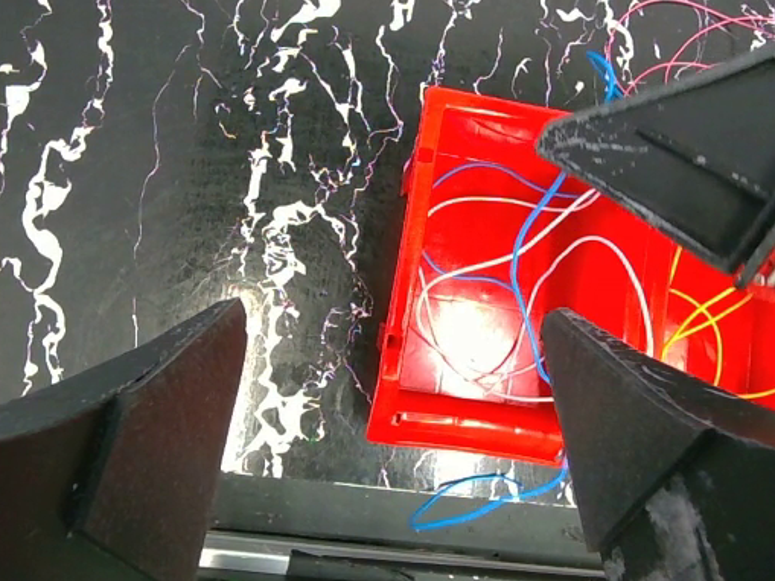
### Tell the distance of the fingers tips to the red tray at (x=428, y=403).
My estimate: 19 centimetres.

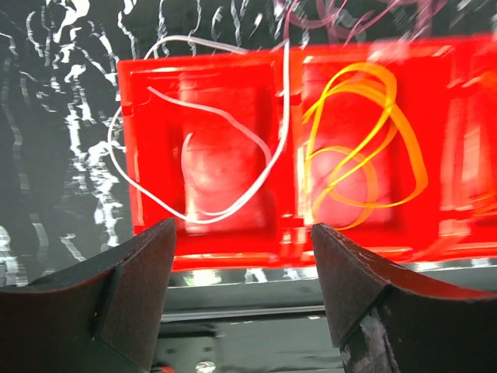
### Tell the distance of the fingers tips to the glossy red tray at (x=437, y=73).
My estimate: 18 centimetres.

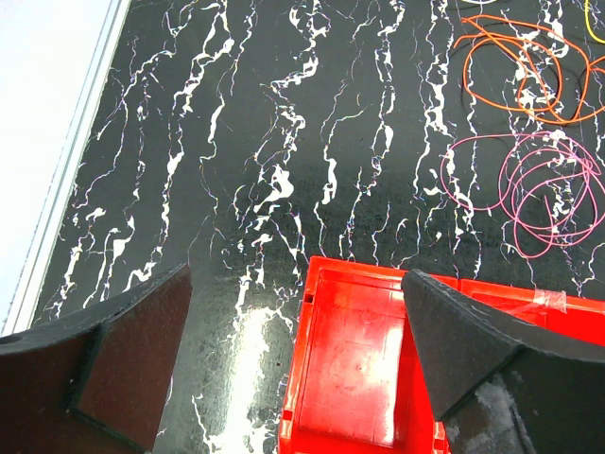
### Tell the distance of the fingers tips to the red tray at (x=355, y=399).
My estimate: 25 centimetres.

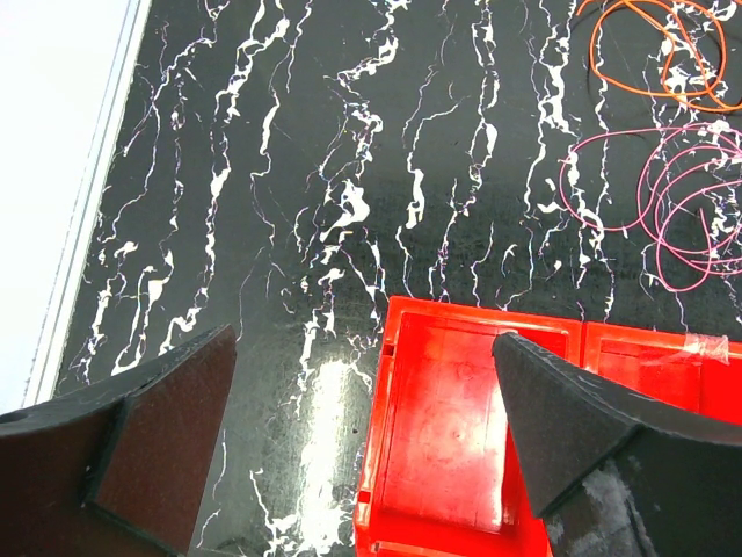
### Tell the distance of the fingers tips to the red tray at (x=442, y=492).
My estimate: 24 centimetres.

